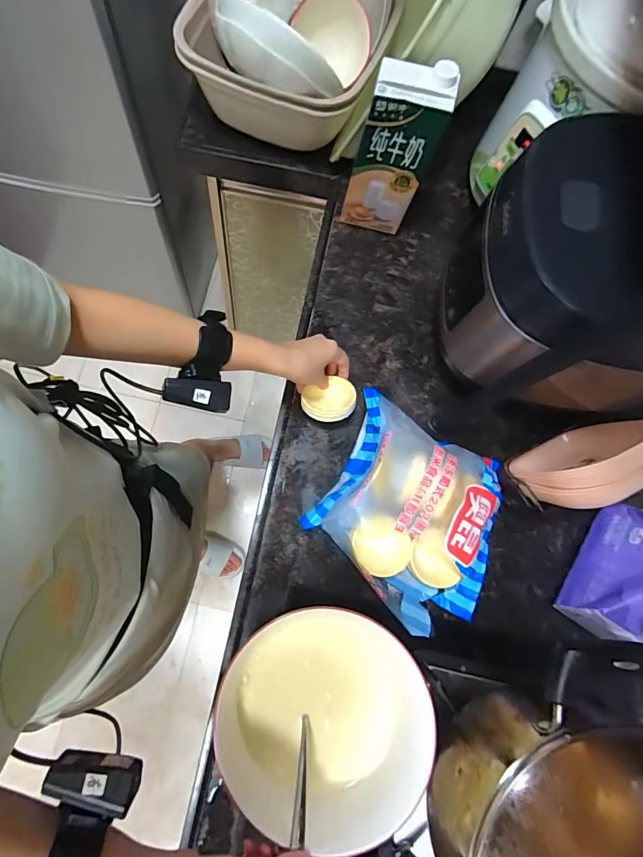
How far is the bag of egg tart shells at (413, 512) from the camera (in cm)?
48.9
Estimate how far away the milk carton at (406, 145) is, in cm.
52.8
